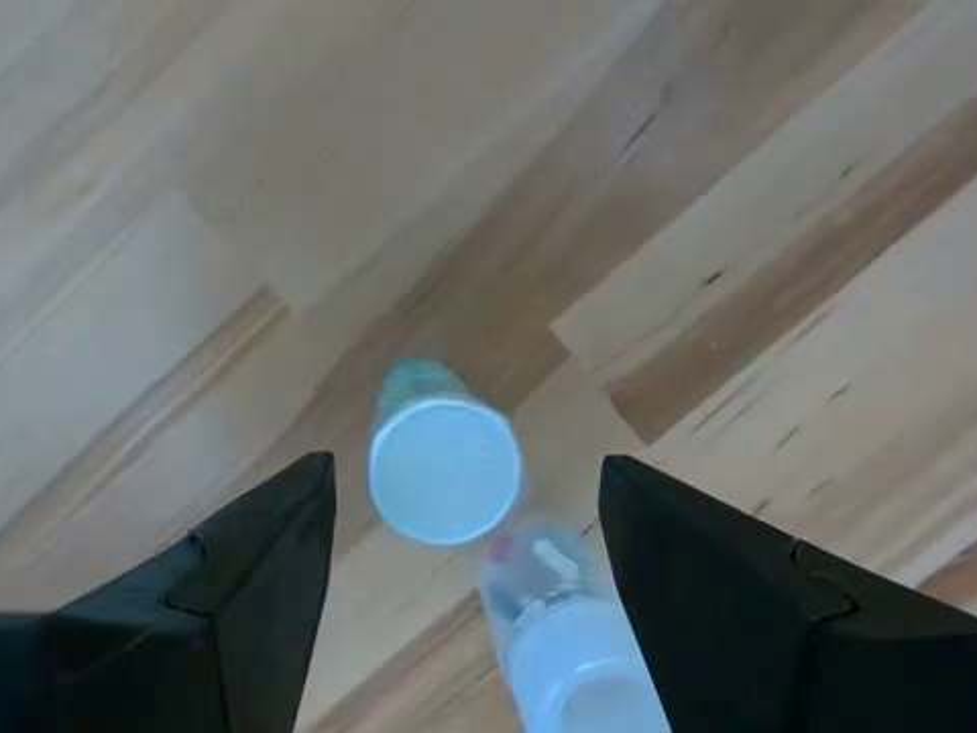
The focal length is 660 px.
quick check: the white cap at column 575, row 664 left or right of the tool tip
Return JSON.

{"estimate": "right"}

The white cap at column 575, row 664 - up or down from the gripper axis in the wrist image? Return JSON.

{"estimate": "down"}

